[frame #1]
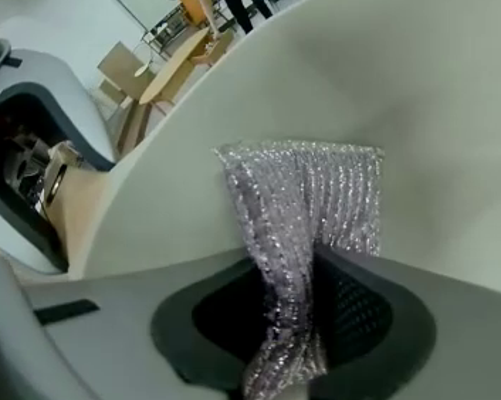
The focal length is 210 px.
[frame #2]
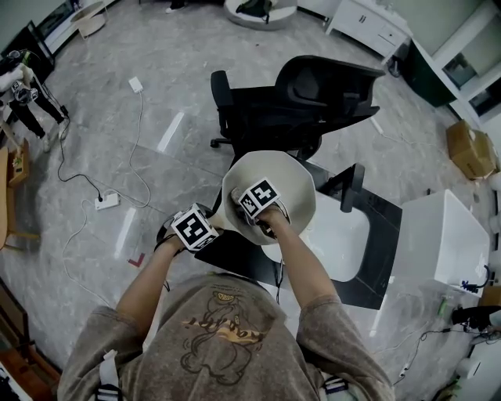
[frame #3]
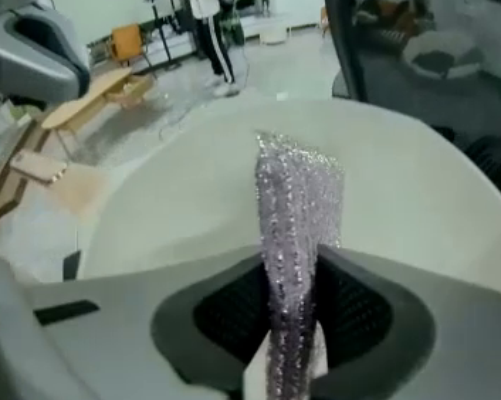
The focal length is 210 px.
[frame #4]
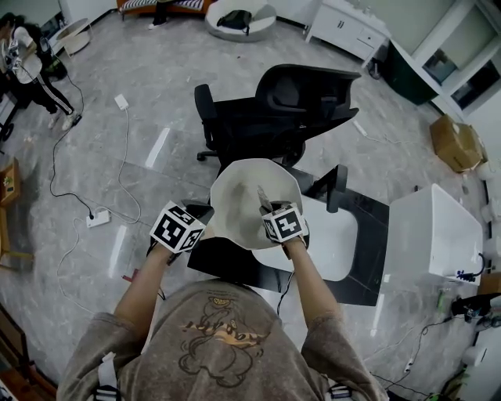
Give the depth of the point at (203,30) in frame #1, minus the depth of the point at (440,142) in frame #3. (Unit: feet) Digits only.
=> 5.4
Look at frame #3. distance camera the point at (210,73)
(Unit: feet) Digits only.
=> 8.1
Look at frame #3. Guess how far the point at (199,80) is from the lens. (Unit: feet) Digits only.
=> 7.9
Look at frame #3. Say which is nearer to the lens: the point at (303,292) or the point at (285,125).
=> point at (303,292)
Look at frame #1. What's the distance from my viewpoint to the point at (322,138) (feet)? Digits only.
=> 0.3
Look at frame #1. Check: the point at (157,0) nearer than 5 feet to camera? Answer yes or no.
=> No.
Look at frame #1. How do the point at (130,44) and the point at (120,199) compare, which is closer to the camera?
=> point at (120,199)
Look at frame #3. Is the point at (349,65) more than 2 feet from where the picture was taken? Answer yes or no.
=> No.
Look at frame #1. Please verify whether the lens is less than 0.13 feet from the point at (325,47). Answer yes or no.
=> No.
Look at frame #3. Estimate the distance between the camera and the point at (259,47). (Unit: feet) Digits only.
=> 9.1
